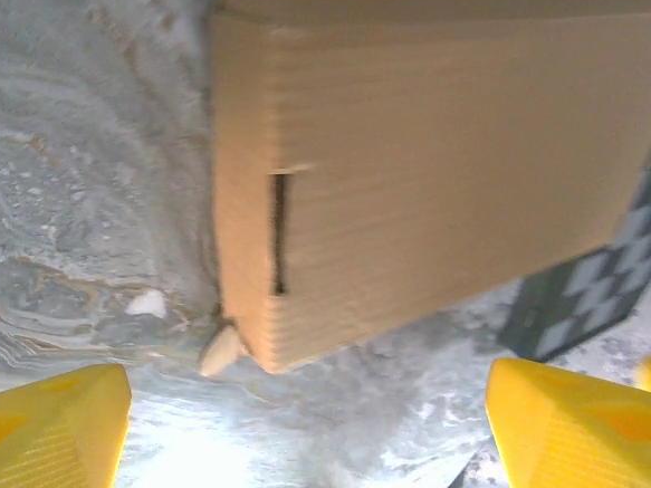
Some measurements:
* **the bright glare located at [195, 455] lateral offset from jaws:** 7.7 cm left
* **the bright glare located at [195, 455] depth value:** 31.3 cm
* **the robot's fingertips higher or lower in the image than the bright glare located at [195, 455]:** higher
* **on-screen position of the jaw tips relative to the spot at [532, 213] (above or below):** below
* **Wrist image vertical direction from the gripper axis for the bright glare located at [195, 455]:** down
